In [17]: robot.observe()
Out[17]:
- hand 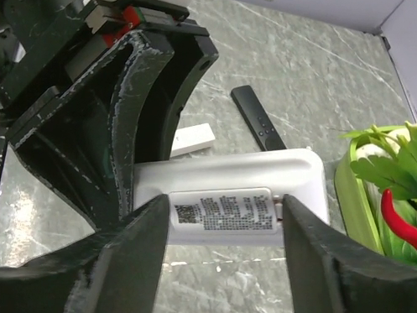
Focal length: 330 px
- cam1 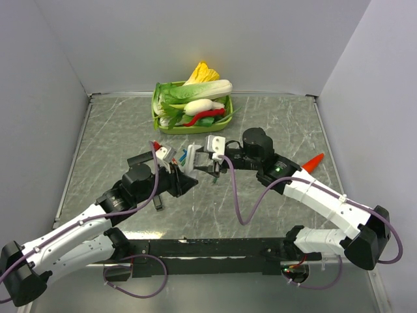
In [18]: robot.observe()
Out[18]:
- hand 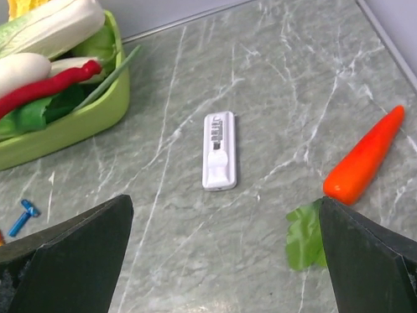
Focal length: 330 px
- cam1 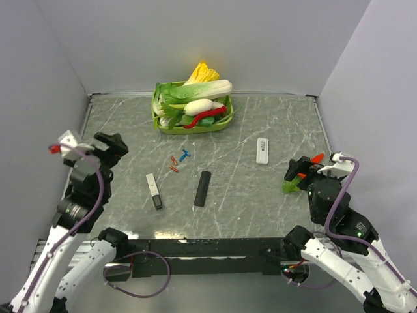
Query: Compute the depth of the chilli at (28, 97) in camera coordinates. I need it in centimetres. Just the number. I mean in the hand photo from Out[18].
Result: 49.7
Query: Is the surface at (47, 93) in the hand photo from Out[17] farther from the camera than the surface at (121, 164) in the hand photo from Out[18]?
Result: nope
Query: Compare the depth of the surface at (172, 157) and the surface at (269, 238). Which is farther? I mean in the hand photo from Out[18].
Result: surface at (172, 157)
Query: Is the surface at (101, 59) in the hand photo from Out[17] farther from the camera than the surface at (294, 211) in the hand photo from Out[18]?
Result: nope
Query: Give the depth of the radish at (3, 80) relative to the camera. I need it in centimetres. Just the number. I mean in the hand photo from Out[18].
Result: 48.7
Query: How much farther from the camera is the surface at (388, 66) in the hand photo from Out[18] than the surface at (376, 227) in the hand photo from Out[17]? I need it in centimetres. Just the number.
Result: 8.3
